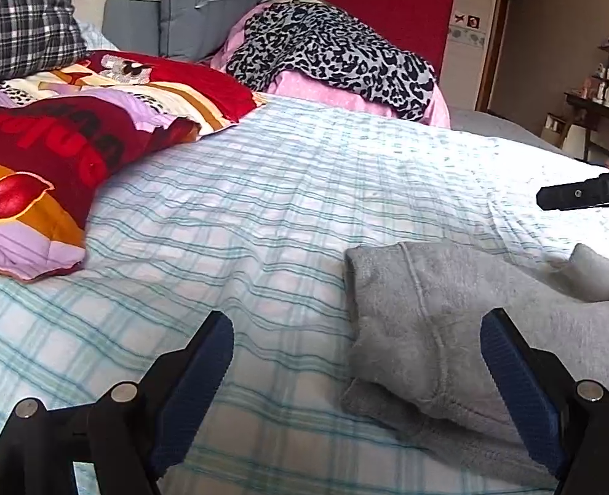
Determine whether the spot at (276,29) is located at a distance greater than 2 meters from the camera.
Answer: no
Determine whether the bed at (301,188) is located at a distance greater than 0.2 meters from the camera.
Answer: yes
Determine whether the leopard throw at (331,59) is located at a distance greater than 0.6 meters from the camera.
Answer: yes
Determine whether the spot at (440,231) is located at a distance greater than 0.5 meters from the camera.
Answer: no
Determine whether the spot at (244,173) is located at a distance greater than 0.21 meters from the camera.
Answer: yes
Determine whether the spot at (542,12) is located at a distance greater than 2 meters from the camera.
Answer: yes
